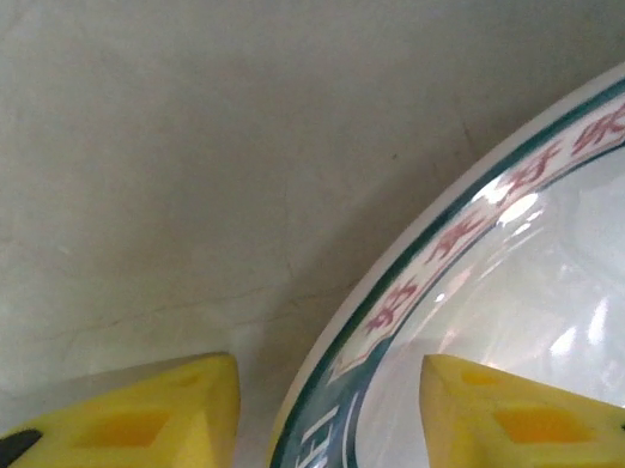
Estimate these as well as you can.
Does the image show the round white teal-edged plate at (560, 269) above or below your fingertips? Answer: above
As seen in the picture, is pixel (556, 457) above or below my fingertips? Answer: below
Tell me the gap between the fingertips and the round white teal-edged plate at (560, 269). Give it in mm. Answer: 56 millimetres
